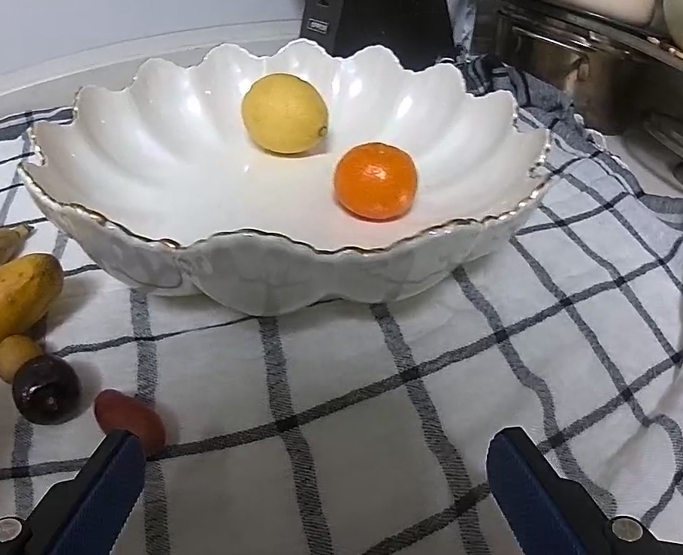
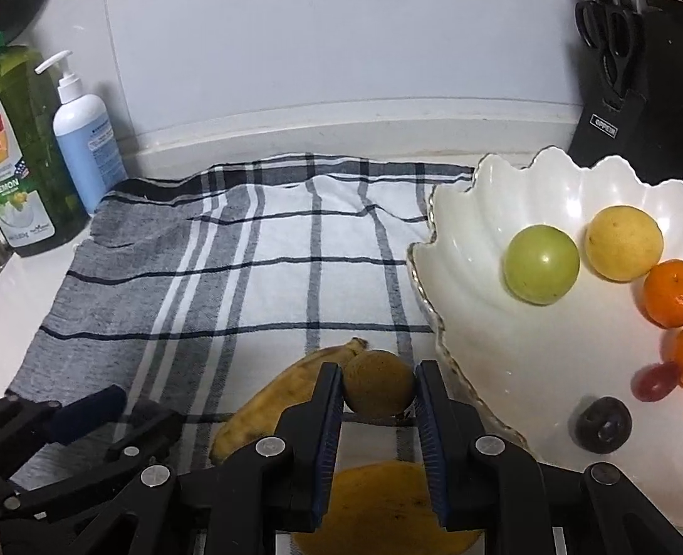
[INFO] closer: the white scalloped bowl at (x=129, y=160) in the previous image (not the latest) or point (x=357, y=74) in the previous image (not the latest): white scalloped bowl at (x=129, y=160) in the previous image (not the latest)
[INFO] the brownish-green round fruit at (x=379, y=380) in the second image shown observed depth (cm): 11.1
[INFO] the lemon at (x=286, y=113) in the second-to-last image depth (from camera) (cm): 29.3
